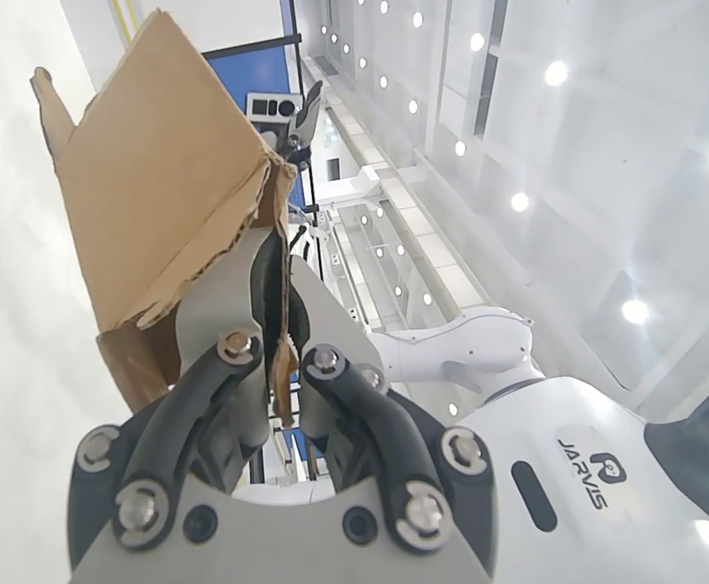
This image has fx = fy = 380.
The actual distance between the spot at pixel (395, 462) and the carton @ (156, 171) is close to 0.10 m.
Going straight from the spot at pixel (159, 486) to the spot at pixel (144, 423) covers 0.02 m.
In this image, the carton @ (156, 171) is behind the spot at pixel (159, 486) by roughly 0.04 m.
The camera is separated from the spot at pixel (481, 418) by 0.53 m.
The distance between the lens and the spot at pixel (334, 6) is 6.79 m.
